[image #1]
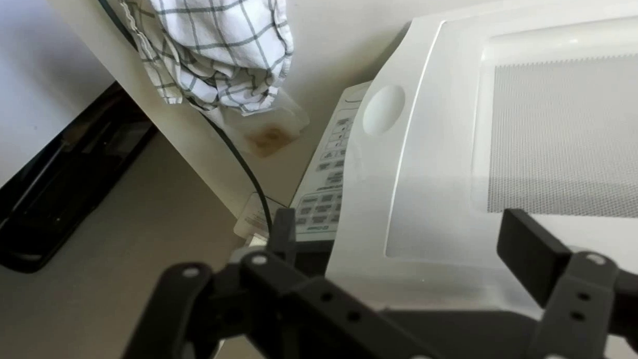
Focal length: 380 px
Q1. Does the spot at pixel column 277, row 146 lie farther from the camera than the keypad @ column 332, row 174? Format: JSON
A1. {"answer": true}

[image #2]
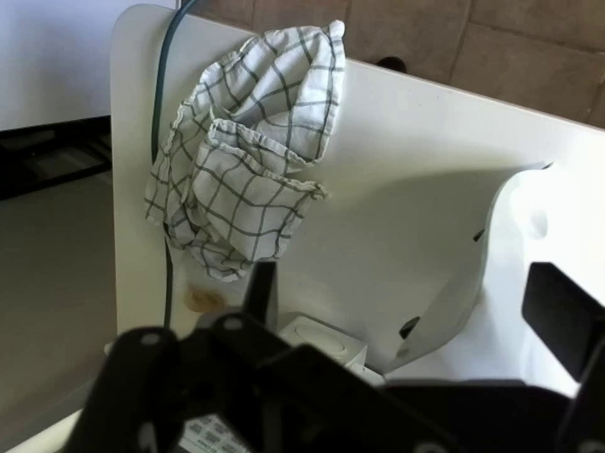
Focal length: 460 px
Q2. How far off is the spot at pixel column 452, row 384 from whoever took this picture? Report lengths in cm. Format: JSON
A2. {"answer_cm": 9.6}

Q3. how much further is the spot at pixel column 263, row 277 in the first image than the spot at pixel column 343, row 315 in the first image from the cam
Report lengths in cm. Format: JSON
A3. {"answer_cm": 2.1}

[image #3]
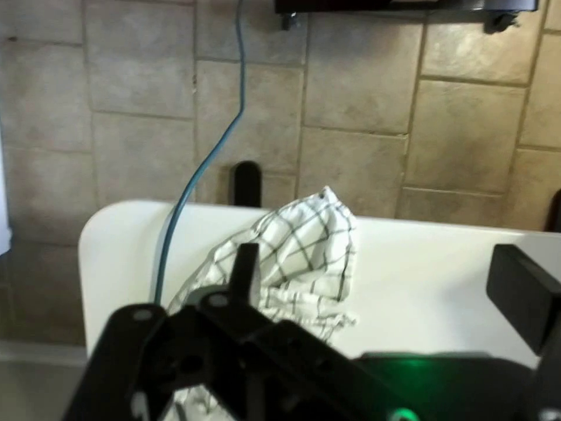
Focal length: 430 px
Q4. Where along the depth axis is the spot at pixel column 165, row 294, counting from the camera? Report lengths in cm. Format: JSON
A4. {"answer_cm": 58.7}

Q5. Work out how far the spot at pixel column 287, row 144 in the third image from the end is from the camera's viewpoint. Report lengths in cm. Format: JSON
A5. {"answer_cm": 59.5}

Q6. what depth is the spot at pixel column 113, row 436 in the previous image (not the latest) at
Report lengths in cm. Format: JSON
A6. {"answer_cm": 8.0}

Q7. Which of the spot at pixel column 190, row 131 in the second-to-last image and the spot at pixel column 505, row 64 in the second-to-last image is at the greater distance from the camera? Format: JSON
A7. {"answer": "spot at pixel column 505, row 64 in the second-to-last image"}

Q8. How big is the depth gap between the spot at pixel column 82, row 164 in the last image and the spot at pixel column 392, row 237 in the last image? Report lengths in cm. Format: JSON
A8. {"answer_cm": 78.3}

